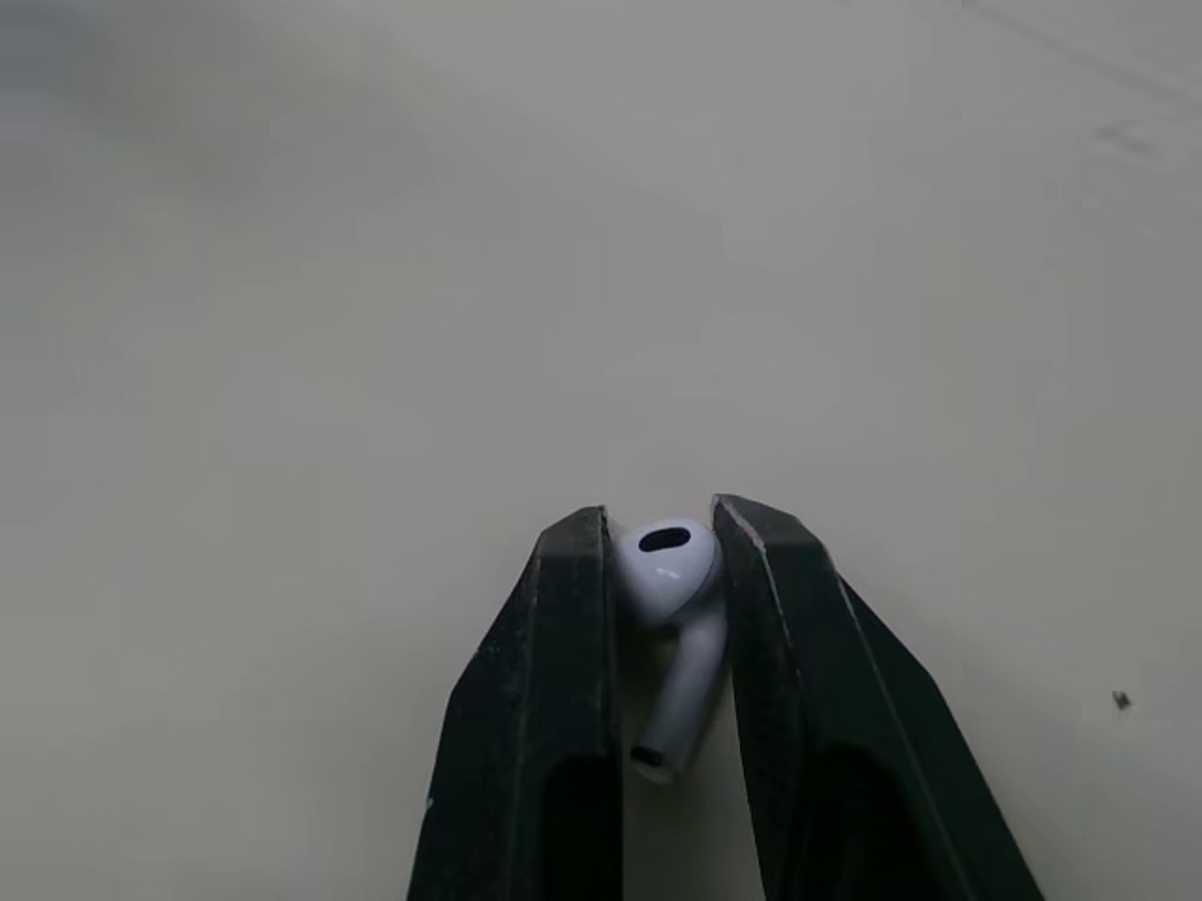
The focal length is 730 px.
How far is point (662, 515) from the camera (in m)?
0.102
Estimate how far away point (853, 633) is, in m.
0.066
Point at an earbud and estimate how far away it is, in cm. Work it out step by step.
Location: (669, 562)
Endpoints: (666, 520), (685, 767)
Span in the image = √((685 − 666)² + (767 − 520)²) = 248 px
Real span ≈ 2.9 cm
Distance from the camera = focal length × real span ÷ span in the image = 730 × 2.9 ÷ 248 = 8.5 cm
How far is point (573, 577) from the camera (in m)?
0.074
